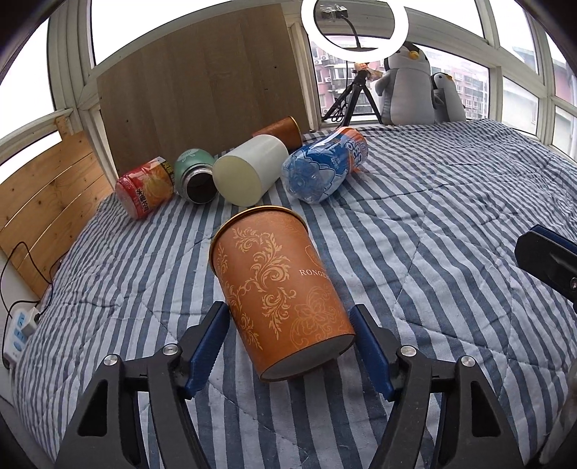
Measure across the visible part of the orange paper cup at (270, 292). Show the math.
True size ~ 5.4 cm
Edges: (231, 311), (324, 268)
Size in pixels = sqrt((324 - 231)**2 + (311 - 268)**2) = 102 px
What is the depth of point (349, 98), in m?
0.46
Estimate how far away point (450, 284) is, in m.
0.14
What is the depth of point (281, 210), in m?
0.13
